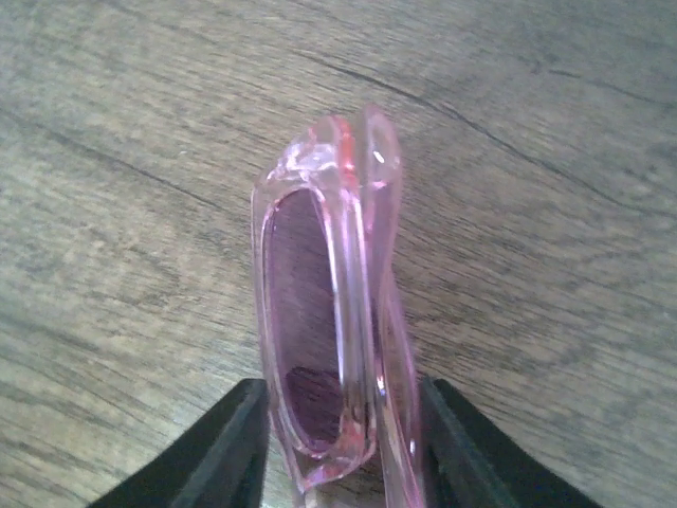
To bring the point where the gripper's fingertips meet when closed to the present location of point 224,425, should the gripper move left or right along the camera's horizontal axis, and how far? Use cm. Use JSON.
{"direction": "left", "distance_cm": 2.1}

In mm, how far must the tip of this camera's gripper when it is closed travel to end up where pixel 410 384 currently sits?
16

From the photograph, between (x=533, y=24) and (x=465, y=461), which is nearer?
(x=465, y=461)

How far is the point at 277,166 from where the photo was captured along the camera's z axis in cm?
10.4

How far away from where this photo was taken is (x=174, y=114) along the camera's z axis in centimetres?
10.9

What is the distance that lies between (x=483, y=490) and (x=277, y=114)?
0.092m

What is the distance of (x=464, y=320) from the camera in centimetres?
9.8

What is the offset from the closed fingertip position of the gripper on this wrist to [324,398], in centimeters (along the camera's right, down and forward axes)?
(-0.5, 0.1, 0.6)

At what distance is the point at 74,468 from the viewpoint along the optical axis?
4.21 inches

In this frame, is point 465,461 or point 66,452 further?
point 66,452

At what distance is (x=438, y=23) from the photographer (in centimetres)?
10.2

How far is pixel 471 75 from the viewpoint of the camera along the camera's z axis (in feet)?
0.331

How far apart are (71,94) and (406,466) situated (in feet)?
0.426

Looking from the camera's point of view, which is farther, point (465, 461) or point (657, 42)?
point (657, 42)

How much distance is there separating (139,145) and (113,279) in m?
0.036

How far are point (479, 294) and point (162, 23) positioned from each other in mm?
109

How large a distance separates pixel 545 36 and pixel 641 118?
0.030 m

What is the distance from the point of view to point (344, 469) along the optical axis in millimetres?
96

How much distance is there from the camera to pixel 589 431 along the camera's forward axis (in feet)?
0.309

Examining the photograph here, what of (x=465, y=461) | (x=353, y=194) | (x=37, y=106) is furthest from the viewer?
(x=37, y=106)

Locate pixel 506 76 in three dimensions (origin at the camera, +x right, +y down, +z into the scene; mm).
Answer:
(41, -43, 100)

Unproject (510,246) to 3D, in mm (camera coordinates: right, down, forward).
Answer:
(41, -2, 98)

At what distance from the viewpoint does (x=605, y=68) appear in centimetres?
9.8

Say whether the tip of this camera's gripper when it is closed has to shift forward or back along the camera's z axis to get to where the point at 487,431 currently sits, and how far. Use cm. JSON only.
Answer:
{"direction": "back", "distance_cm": 2.8}

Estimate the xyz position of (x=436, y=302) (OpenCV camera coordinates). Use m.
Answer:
(0.024, 0.012, 0.099)

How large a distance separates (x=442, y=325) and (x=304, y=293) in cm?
3.4

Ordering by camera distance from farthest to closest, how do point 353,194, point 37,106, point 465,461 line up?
point 37,106 > point 353,194 > point 465,461
